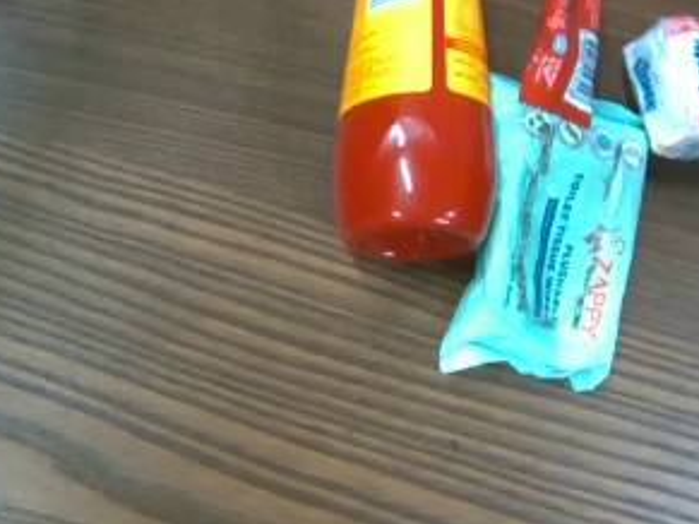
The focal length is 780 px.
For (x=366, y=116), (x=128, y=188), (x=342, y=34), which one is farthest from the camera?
(x=342, y=34)

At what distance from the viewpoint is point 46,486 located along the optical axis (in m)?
0.303

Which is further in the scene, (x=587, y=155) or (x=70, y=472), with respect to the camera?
(x=587, y=155)

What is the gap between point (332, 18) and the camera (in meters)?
0.357

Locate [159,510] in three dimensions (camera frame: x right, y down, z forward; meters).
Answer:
(-0.079, 0.104, 0.312)

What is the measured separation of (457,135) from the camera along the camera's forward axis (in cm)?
29.9

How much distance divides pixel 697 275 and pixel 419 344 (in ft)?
0.423

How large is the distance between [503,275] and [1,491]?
22.2 cm

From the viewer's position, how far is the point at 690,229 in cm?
37.9

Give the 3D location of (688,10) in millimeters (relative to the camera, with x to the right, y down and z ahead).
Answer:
(149, -113, 394)

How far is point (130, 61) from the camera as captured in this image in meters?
0.335

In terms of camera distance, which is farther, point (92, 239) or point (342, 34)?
point (342, 34)

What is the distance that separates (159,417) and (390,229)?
122 mm

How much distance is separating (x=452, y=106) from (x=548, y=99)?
0.188 feet

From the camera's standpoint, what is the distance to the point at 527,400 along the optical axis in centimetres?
35.2

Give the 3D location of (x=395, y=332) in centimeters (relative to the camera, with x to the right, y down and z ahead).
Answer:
(1.8, 3.1, 34.4)

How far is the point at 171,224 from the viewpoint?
0.329 meters

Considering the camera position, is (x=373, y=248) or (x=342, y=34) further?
(x=342, y=34)

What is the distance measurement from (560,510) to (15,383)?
238 millimetres

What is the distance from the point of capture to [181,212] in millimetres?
330

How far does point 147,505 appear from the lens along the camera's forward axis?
31.1 centimetres

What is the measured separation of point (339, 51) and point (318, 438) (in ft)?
0.556

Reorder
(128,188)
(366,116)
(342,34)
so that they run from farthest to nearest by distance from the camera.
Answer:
(342,34) → (128,188) → (366,116)
